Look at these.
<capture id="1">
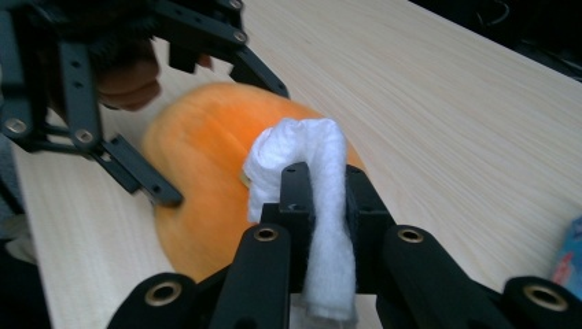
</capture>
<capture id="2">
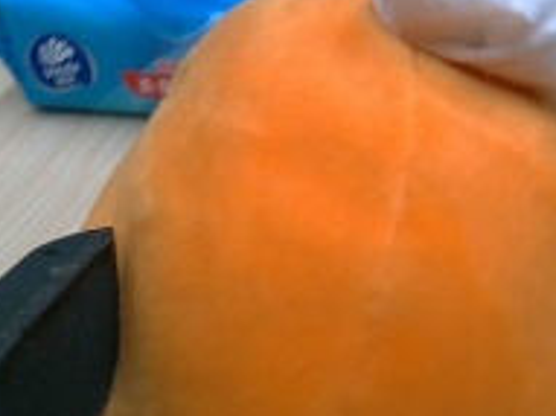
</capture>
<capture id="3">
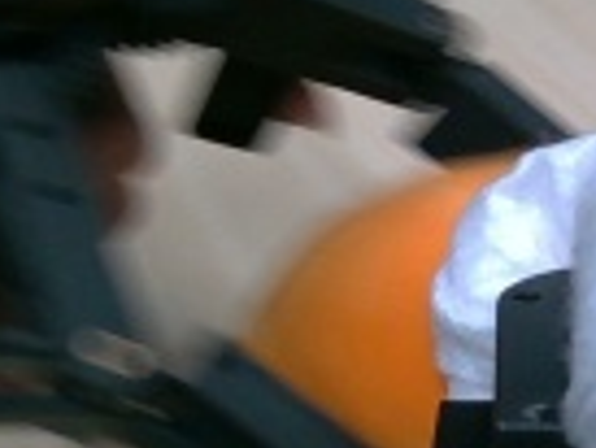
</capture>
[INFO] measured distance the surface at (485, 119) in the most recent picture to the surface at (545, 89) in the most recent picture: 191 mm
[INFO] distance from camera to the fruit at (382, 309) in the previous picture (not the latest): 68 mm
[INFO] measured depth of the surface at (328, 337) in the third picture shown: 124 mm
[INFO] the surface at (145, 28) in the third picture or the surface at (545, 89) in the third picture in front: the surface at (145, 28) in the third picture
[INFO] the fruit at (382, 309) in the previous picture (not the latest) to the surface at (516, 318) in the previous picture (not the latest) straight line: 16 mm
